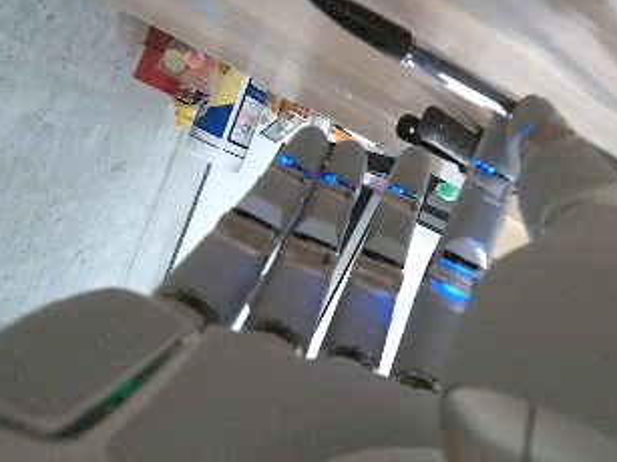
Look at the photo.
**Question:** Check whether the surface at (465, 147) lies at a greater depth than the surface at (115, 177). Write 1 for yes and 0 for no.
**Answer:** 0

**Question:** Check whether the surface at (199, 11) lies at a greater depth than the surface at (571, 99). Write 1 for yes and 0 for no.
**Answer:** 1

**Question:** Check whether the surface at (171, 223) lies at a greater depth than the surface at (43, 121). Write 1 for yes and 0 for no.
**Answer:** 1

**Question:** Looking at this photo, what's the depth of the surface at (274, 69)? Reply in plain English.
**Answer:** Roughly 46.2 cm from the viewpoint.

**Question:** Measure the straight-line distance from the surface at (171, 223) to the surface at (274, 69). Reply in plain English.
**Answer:** It's about 171.5 cm.

